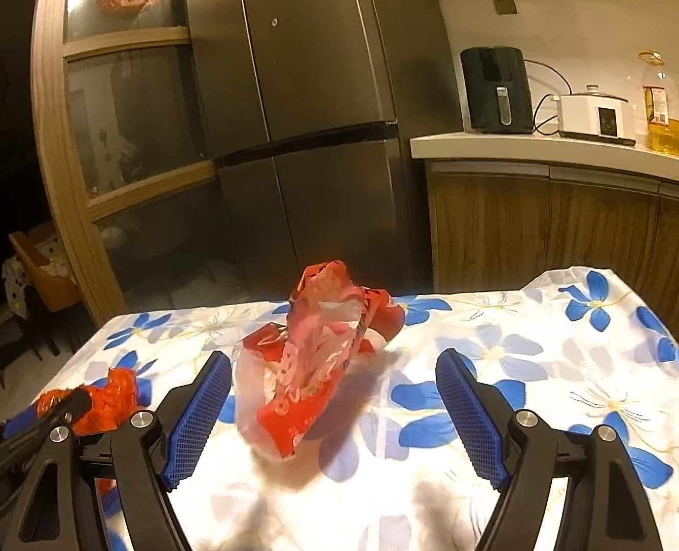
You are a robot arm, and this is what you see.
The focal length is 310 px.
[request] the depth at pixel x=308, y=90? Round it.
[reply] Depth: 68 cm.
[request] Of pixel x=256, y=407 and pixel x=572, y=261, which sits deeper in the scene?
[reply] Pixel x=572, y=261, I'd say.
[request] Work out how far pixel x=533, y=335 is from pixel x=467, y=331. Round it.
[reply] Around 7 cm, point to point.
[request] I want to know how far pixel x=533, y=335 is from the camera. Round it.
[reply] Approximately 26 cm.
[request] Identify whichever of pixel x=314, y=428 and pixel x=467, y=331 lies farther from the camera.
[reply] Pixel x=467, y=331 is further away.
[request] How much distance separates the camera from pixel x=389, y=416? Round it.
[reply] 20 cm, roughly.
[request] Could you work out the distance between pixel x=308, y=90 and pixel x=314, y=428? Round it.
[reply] Roughly 75 cm in a straight line.
